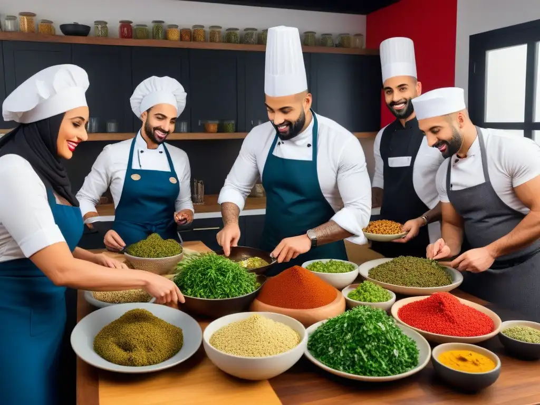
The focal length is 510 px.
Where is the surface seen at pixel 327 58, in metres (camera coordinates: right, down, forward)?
(0.57, -1.42, 5.00)

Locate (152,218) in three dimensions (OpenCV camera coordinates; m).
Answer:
(-0.73, 0.10, 3.15)

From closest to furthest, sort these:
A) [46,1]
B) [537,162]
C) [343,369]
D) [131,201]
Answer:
[343,369] < [537,162] < [131,201] < [46,1]

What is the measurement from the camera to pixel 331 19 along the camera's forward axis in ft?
17.5

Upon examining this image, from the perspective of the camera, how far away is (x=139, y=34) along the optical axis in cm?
446

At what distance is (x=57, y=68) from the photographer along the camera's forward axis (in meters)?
1.63

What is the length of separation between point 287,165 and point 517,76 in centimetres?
214

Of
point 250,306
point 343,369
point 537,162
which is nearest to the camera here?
point 343,369

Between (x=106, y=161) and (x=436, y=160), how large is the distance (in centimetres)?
201

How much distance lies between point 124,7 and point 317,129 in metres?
2.93

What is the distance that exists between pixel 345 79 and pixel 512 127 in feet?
6.04

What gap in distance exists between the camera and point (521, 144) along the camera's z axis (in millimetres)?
2143

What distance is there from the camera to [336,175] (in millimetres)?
2559

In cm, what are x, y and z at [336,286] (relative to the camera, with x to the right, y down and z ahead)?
(25, 32, 193)

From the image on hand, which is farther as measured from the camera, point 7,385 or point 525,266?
point 525,266

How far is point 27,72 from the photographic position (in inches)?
164

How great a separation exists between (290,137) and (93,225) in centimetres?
127

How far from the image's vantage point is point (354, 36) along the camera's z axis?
5145 mm

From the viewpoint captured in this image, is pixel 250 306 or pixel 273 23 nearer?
pixel 250 306

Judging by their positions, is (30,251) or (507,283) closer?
(30,251)

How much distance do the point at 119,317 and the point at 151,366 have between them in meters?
0.35

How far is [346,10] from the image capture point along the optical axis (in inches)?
207

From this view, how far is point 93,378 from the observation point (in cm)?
136
